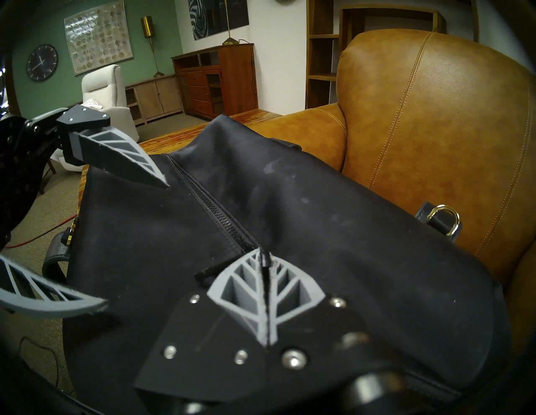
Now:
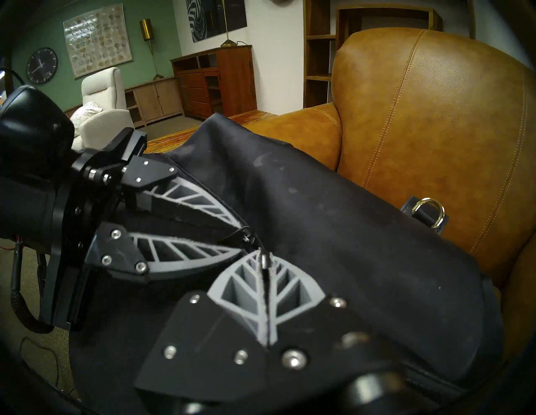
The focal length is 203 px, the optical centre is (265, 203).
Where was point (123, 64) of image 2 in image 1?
[124, 62]
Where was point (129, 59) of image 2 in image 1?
[130, 56]
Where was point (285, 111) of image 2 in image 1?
[289, 111]
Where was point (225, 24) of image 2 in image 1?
[226, 22]
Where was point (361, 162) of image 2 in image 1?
[366, 164]
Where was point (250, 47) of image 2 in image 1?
[252, 45]
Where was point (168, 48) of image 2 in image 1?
[169, 45]
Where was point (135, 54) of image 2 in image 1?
[136, 51]
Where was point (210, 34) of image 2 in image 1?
[211, 32]
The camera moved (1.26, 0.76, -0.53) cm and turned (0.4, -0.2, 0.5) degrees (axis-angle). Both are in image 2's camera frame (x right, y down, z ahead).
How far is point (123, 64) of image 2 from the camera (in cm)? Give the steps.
Match in image 1: (124, 62)
Lens distortion: too large to triangulate
Depth ≈ 290.2 cm
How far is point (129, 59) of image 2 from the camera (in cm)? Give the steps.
Match in image 1: (130, 56)
Lens distortion: too large to triangulate
Depth ≈ 290.9 cm
